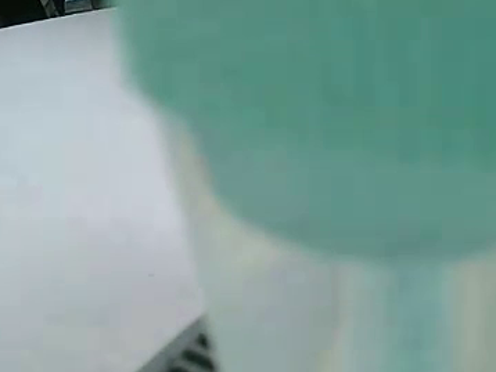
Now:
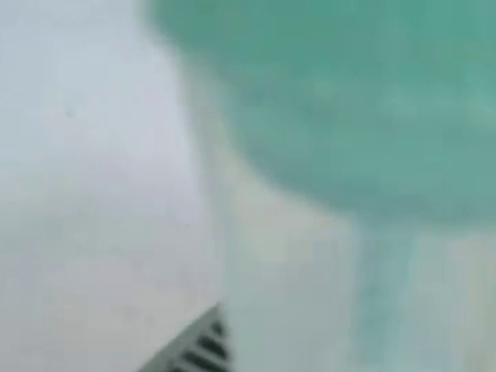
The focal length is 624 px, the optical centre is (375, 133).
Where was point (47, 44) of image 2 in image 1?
[2, 117]
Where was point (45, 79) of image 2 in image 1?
[2, 152]
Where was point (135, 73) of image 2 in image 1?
[90, 132]
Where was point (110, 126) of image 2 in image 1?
[71, 188]
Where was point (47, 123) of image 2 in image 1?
[9, 195]
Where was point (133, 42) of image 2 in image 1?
[86, 101]
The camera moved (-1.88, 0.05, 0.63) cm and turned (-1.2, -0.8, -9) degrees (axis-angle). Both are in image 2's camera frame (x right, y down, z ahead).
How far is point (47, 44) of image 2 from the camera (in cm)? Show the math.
Match in image 1: (2, 117)
Lens distortion: small
Without the rotation = (2, 117) rotated by (1.2, 0.8, 9) degrees = (21, 47)
Disparity in x = 21 − 47 = -26 px
Pixels from centre = 21 − 375 = -354 px
Depth = (focal length × move right − pixels from centre × move ahead) / disparity = (624 × (-1.88) − (-354) × 0.63) / (-26) = (-1173.12 − (-223.02)) / (-26) = -950.1 / (-26) = 36.5 cm
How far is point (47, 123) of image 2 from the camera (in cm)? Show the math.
Match in image 1: (9, 195)
Lens distortion: small
Without the rotation = (9, 195) rotated by (1.2, 0.8, 9) degrees = (17, 125)
Disparity in x = 17 − 47 = -30 px
Pixels from centre = 17 − 375 = -358 px
Depth = (focal length × move right − pixels from centre × move ahead) / disparity = (624 × (-1.88) − (-358) × 0.63) / (-30) = (-1173.12 − (-225.54)) / (-30) = -947.58 / (-30) = 31.6 cm
